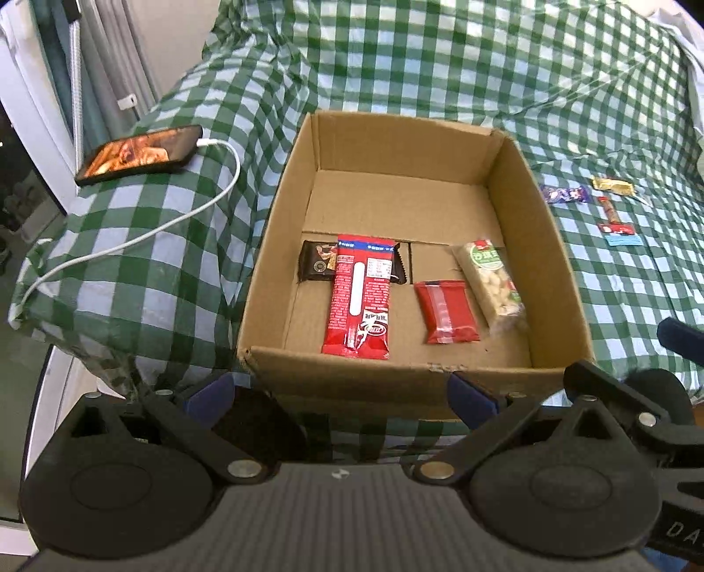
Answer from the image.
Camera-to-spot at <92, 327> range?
About 20.2cm

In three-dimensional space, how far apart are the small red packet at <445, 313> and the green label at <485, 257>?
About 8.9cm

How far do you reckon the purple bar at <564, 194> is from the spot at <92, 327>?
About 67.6cm

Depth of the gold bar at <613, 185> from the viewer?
About 47.4cm

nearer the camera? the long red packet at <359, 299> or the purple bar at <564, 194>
The long red packet

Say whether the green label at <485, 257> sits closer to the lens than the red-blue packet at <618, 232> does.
Yes

